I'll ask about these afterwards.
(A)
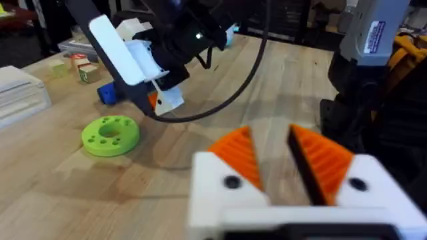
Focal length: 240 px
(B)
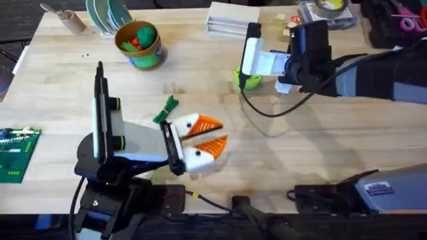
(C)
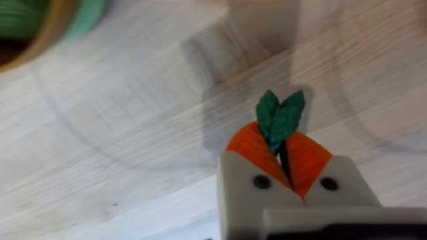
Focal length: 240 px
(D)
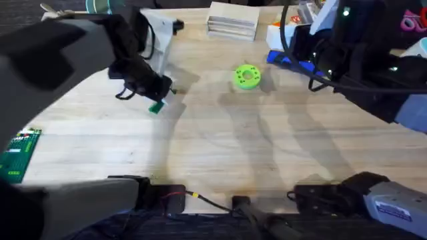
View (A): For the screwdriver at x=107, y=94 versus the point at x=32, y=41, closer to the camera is the screwdriver at x=107, y=94.
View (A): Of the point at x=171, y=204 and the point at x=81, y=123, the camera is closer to the point at x=171, y=204.
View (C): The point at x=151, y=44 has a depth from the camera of 0.214 m.
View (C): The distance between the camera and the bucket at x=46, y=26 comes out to 0.115 m.
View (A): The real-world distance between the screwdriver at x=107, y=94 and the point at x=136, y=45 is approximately 0.172 m.
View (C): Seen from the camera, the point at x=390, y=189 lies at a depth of 0.287 m.
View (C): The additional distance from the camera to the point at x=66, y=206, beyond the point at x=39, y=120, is 0.051 m.
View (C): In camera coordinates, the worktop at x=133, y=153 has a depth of 0.265 m.
